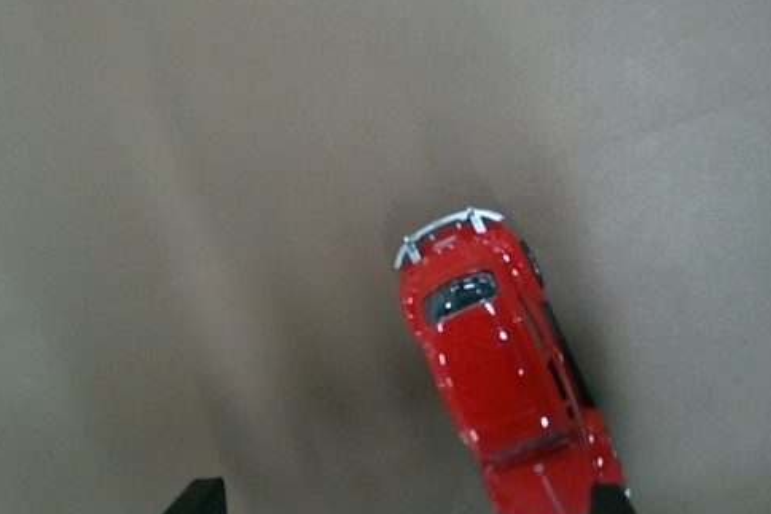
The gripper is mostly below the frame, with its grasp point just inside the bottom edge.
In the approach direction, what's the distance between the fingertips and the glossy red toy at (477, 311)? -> 2.5 centimeters.
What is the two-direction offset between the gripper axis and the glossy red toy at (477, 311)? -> Right: 1.8 centimeters; up: 4.6 centimeters.
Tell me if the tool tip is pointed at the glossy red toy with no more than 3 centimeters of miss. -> No.
